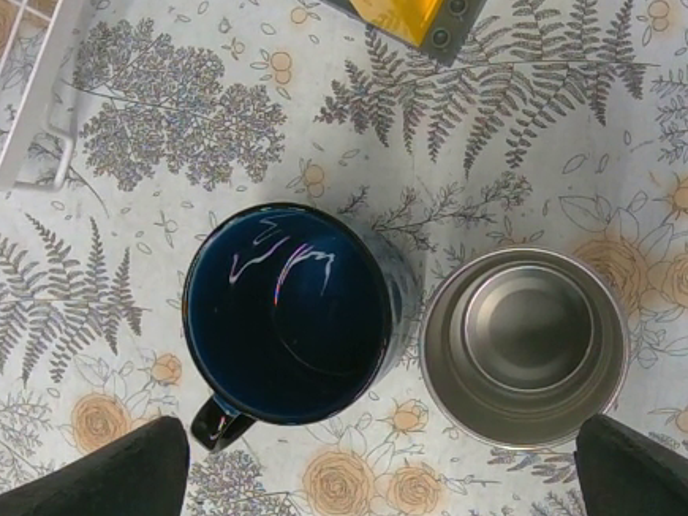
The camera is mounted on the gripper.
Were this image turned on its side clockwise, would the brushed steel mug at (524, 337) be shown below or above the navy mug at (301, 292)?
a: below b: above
a
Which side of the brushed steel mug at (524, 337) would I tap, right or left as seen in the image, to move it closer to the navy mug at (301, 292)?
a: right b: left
a
